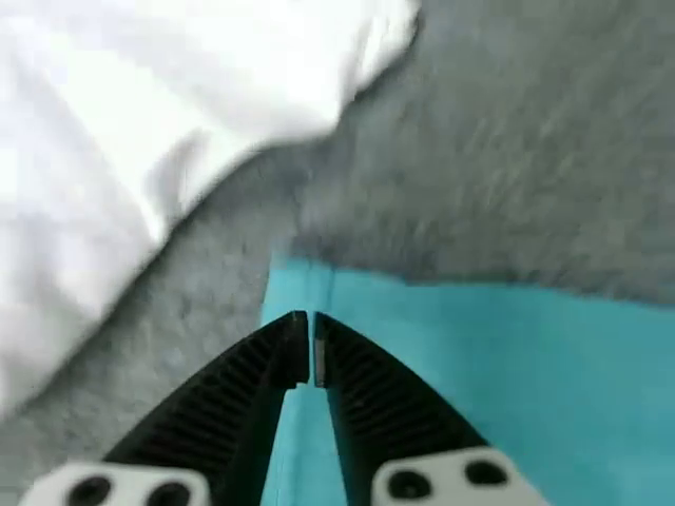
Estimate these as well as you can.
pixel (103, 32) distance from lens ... 0.10m
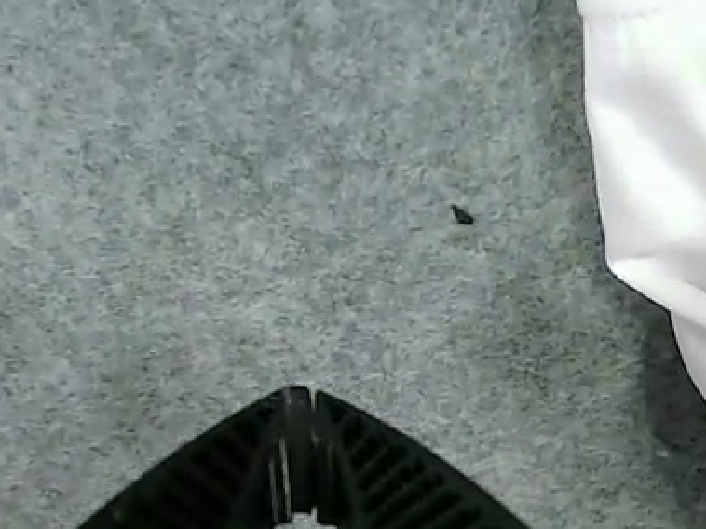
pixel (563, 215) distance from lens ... 0.20m
